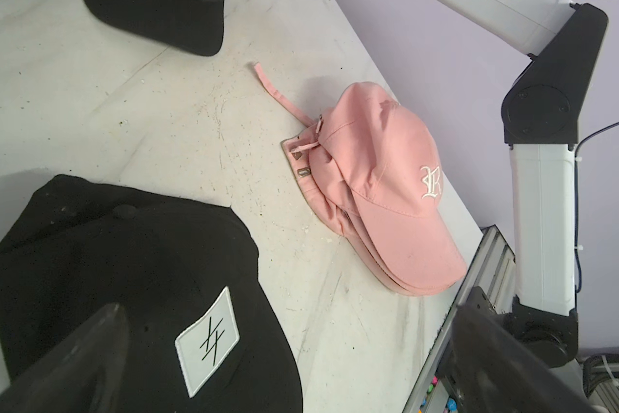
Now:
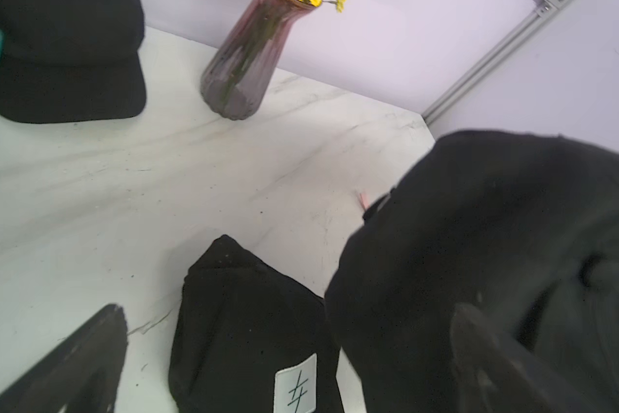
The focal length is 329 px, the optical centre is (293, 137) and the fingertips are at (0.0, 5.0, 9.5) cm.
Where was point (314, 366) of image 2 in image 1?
[228, 300]
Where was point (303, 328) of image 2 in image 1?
[200, 270]
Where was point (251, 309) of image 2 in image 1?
[116, 279]
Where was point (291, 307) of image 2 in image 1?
[178, 250]
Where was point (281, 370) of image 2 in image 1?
[182, 333]
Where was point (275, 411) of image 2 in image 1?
[186, 375]
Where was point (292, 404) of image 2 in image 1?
[208, 355]
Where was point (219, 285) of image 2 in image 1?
[50, 266]
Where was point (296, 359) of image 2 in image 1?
[201, 310]
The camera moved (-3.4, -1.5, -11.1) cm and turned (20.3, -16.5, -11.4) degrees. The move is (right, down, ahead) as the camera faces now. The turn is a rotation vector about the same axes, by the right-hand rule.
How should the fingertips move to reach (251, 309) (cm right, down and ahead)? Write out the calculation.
Match in image 1: (116, 279)
Lens distortion: small
With the camera's turn undone = (116, 279) rotated by (-20.3, 16.5, 11.4) degrees = (163, 381)
Disparity in x = 163 - 251 = -88 px
Pixels from centre = 163 - 293 = -130 px
Depth = (focal length * move right - pixels from centre * move ahead) / disparity = (329 * (-3.4) - (-130) * (-11.1)) / (-88) = (-1118.6 - 1443) / (-88) = -2561.6 / (-88) = 29.1 cm
Right of the camera ~ -3.7 cm
Down from the camera ~ 14.3 cm
From the fingertips = (right, down, depth) - fingertips = (-3.7, 14.3, 29.1) - (0.0, 5.0, 9.5) = (-3.7, 9.3, 19.6) cm
Would closing now pinch that exact spot? no
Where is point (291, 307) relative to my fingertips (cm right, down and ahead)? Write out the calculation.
Match in image 1: (178, 250)
Lens distortion: small, but non-square pixels can throw off triangulation
Estimated depth ~ 31.9 cm
Right of the camera ~ -0.2 cm
Down from the camera ~ 15.4 cm
From the fingertips = (right, down, depth) - fingertips = (-0.2, 15.4, 31.9) - (0.0, 5.0, 9.5) = (-0.2, 10.4, 22.4) cm
Would closing now pinch that exact spot? no
